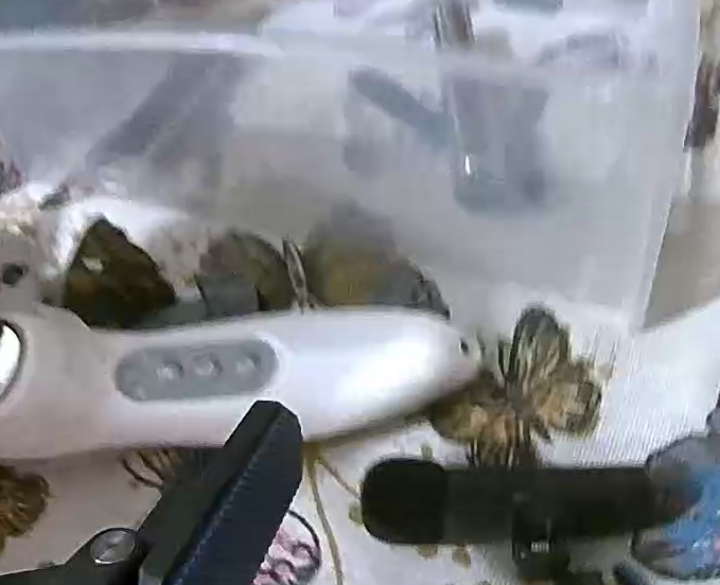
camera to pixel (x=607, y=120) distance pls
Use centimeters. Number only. 11.0
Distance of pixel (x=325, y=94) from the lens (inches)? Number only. 5.5
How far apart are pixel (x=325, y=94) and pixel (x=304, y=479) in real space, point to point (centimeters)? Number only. 8.8
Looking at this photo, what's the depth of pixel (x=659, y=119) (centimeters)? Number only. 10.5
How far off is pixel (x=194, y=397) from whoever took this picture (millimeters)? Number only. 152
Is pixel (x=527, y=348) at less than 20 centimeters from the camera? Yep.
